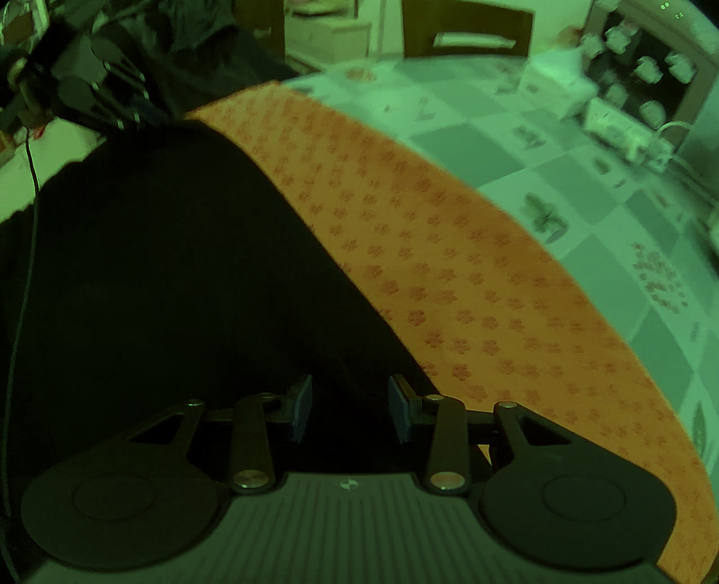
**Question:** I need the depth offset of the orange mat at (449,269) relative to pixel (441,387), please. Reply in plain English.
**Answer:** Depth difference is 1.5 inches.

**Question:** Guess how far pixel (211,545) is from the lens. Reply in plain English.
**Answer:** Approximately 1.5 inches.

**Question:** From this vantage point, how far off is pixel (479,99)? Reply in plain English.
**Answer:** It's about 15.0 inches away.

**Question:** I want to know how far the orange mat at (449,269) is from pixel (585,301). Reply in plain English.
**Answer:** 4.6 inches

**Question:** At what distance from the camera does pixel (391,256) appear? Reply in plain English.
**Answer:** Around 9.4 inches.

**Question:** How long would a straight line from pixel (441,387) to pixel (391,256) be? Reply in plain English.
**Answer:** I get 3.9 inches.

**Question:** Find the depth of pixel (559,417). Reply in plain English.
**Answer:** I'd say 7.2 inches.

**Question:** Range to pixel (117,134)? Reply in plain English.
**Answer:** It's about 9.1 inches away.

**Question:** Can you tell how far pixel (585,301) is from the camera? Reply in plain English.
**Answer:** Maybe 8.5 inches.

